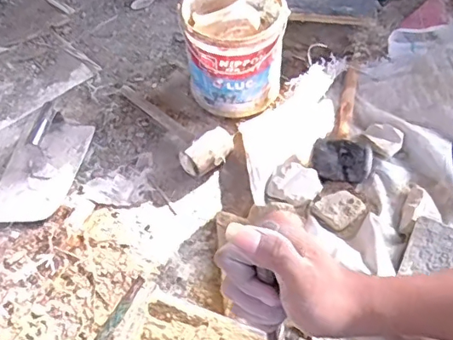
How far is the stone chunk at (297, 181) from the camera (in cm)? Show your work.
Endpoints: (266, 187), (322, 187)
Real size ≈ 9.6 cm
Size in pixels = 322 − 266 = 56 px
Focal length ≈ 520 px
Distance from the camera = focal length × real size ÷ size in pixels = 520 × 9.6 ÷ 56 = 89.1 cm
